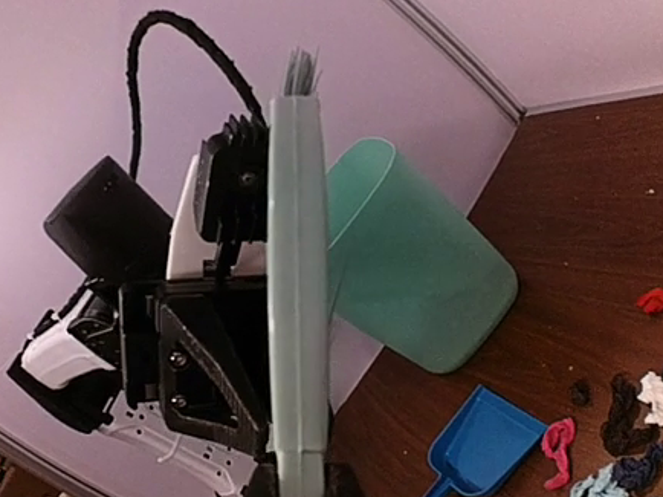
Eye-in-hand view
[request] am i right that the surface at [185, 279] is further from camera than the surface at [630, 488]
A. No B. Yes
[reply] A. No
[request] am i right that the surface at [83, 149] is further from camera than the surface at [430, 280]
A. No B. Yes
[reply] B. Yes
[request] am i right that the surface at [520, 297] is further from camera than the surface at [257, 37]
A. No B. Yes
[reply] A. No
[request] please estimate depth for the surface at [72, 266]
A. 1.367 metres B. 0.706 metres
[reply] B. 0.706 metres
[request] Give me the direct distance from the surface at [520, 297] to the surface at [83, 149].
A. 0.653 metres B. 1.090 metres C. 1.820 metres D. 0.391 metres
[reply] A. 0.653 metres
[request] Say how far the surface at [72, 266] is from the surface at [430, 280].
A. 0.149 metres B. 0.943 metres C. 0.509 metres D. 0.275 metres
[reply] C. 0.509 metres
